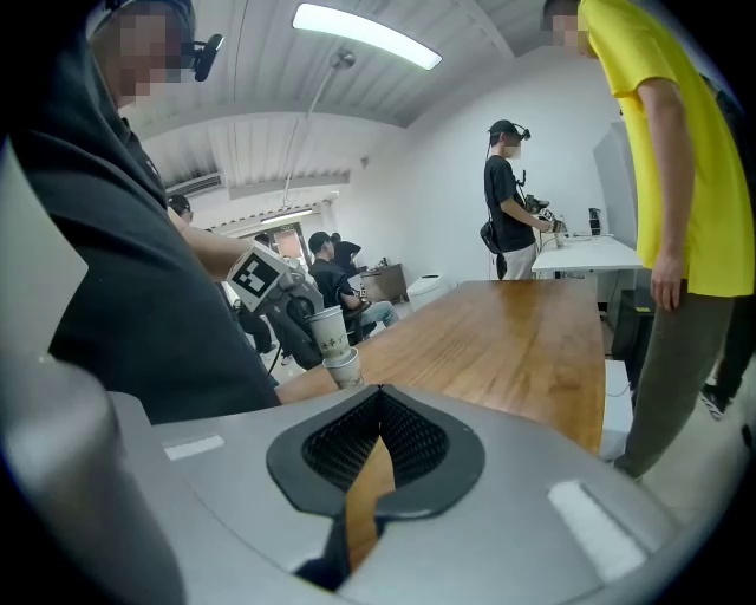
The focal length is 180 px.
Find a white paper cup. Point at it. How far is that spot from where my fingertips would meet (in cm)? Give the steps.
Where the fingertips would meet: at (369, 381), depth ~ 10.7 cm
White paper cup: at (326, 324), depth ~ 33.0 cm
Forward = object depth - fingertip depth = 33.0 - 10.7 = 22.3 cm
Right of the fingertips ~ -9.6 cm
Down from the fingertips ~ -0.1 cm
Total distance = sqrt(forward**2 + right**2 + down**2) = sqrt(22.3**2 + (-9.6)**2 + (-0.1)**2) = 24.3 cm
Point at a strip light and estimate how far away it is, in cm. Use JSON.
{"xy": [302, 213], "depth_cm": 365.8}
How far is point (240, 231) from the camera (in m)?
3.592
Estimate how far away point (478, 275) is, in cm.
205.7
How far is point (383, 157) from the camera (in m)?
2.521
